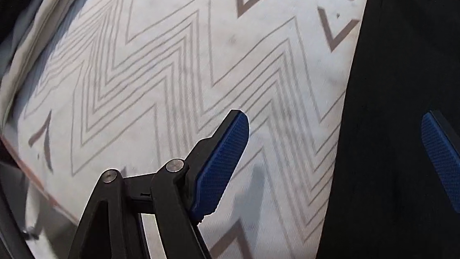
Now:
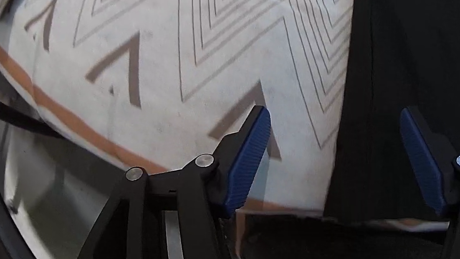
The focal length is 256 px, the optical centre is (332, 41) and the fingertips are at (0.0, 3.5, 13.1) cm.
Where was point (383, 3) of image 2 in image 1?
[377, 116]
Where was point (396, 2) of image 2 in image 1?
[392, 112]
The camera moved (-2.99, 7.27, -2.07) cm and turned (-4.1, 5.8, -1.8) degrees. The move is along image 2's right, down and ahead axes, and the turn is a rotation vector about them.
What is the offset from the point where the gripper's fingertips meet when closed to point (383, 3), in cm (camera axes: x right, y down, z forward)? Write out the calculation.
Same point in image 1: (377, 116)
Lens distortion: small
With the camera's turn undone = (377, 116) rotated by (4.1, -5.8, 1.8) degrees = (348, 97)
Disparity in y = 97 - 3 = 94 px
Pixels from centre = 97 - 41 = 56 px
Depth = (focal length * move down - pixels from centre * move ahead) / disparity = (256 * 7.27 - 56 * (-2.07)) / 94 = (1861.12 - (-115.92)) / 94 = 1977.04 / 94 = 21.0 cm
Right of the camera = (x - centre x) * depth / focal length = (383 - 332) * 21.0 / 256 = 4.2 cm
Down from the camera = (y - centre y) * depth / focal length = (3 - 41) * 21.0 / 256 = -3.1 cm
From the fingertips = (right, down, depth) - fingertips = (4.2, -3.1, 21.0) - (0.0, 3.5, 13.1) = (4.2, -6.6, 7.9) cm
Between the fingers? no
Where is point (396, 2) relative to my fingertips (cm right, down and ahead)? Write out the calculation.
Same point in image 1: (392, 112)
Lens distortion: small
With the camera's turn undone = (392, 112) rotated by (4.1, -5.8, 1.8) degrees = (363, 93)
Disparity in y = 93 - 2 = 91 px
Pixels from centre = 93 - 41 = 52 px
Depth = (focal length * move down - pixels from centre * move ahead) / disparity = (256 * 7.27 - 52 * (-2.07)) / 91 = (1861.12 - (-107.64)) / 91 = 1968.76 / 91 = 21.6 cm
Right of the camera = (x - centre x) * depth / focal length = (396 - 332) * 21.6 / 256 = 5.4 cm
Down from the camera = (y - centre y) * depth / focal length = (2 - 41) * 21.6 / 256 = -3.3 cm
From the fingertips = (right, down, depth) - fingertips = (5.4, -3.3, 21.6) - (0.0, 3.5, 13.1) = (5.4, -6.8, 8.5) cm
Between the fingers? no
